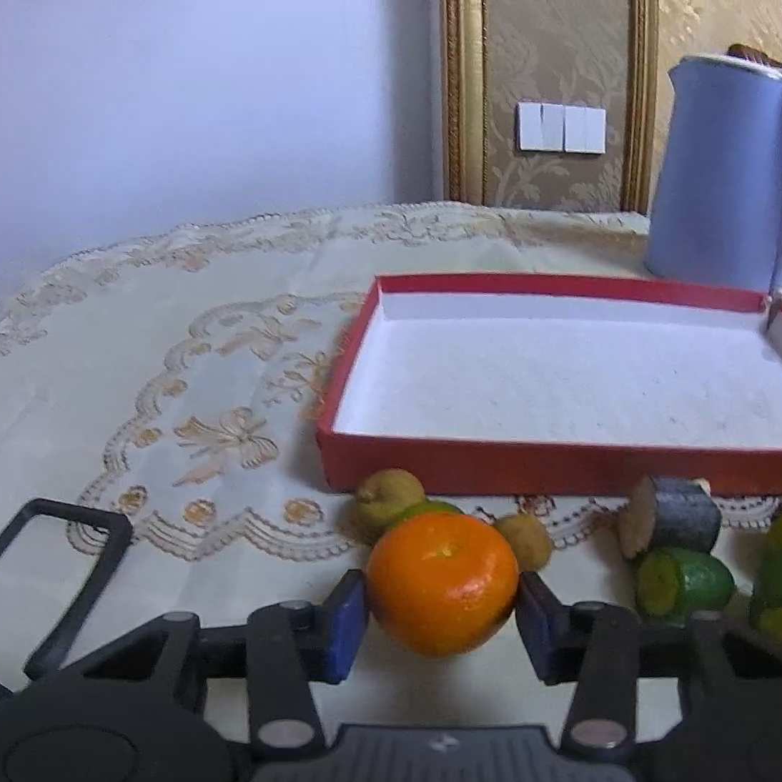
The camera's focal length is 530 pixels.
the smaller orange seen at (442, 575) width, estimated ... 0.04 m
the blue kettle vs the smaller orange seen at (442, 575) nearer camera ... The smaller orange
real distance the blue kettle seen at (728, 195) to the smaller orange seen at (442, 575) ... 0.44 m
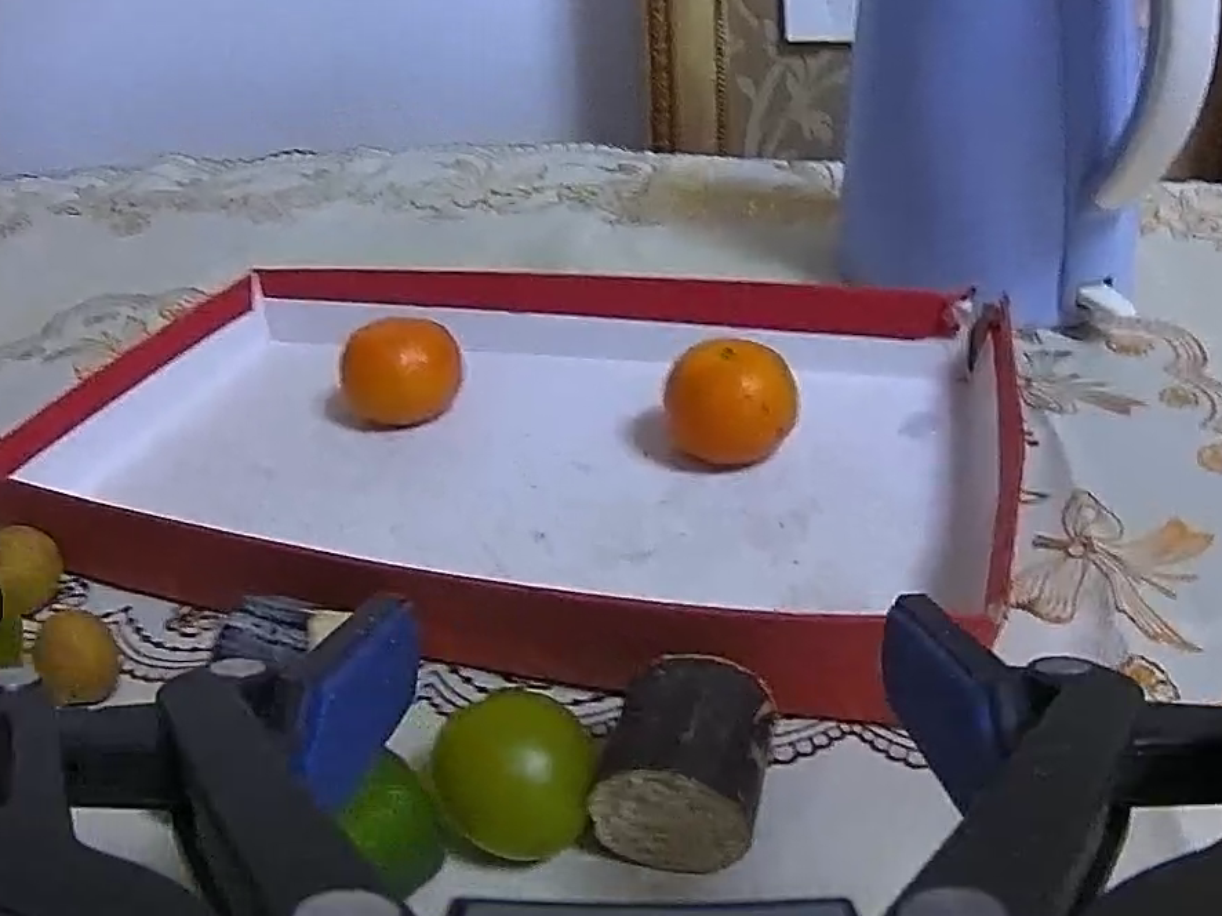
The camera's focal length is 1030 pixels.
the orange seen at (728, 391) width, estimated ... 0.04 m
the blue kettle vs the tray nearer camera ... The tray
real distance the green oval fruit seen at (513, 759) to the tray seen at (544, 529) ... 0.12 m
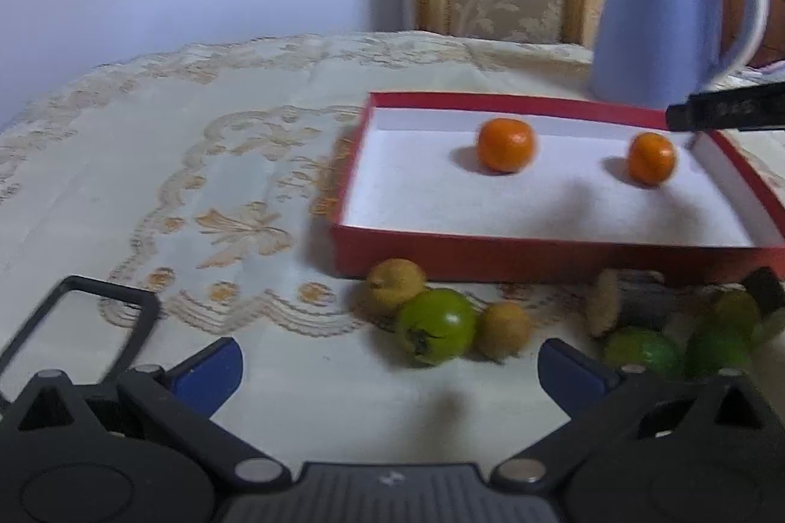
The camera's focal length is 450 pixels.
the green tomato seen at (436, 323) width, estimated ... 0.04 m
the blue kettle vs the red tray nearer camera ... The red tray
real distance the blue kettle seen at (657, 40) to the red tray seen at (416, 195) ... 0.33 m
